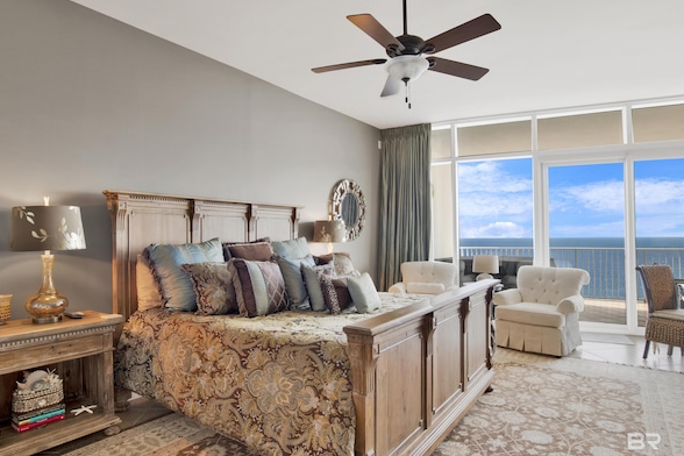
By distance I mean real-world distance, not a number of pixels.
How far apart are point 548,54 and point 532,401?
2970 mm

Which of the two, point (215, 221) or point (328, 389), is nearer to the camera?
point (328, 389)

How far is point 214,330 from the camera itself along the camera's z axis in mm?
2341

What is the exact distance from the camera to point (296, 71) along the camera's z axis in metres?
4.02

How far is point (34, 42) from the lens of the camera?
258cm

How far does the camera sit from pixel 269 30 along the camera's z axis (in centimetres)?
319

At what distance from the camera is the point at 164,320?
2.64 metres

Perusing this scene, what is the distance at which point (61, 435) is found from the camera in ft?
7.38

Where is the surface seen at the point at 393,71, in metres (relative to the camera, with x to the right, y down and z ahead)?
(0.32, -0.99, 2.56)

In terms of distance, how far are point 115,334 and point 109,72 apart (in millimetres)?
1932

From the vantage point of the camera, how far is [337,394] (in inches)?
69.0

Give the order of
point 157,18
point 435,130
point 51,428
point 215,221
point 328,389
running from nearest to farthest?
point 328,389 → point 51,428 → point 157,18 → point 215,221 → point 435,130

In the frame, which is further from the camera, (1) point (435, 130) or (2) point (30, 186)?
(1) point (435, 130)

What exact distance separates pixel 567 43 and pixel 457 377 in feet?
9.51

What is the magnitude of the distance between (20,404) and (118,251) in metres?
1.06

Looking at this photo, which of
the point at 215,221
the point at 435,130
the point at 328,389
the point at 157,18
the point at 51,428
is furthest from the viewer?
the point at 435,130

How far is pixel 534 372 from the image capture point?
12.3 feet

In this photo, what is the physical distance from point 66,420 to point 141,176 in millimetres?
1745

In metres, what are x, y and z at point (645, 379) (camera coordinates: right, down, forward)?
(2.65, 1.33, 3.56)

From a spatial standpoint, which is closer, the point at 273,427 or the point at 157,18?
the point at 273,427

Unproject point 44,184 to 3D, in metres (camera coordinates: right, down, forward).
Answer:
(-1.95, -0.29, 2.60)

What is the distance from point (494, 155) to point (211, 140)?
4000mm

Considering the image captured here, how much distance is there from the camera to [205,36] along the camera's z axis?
129 inches
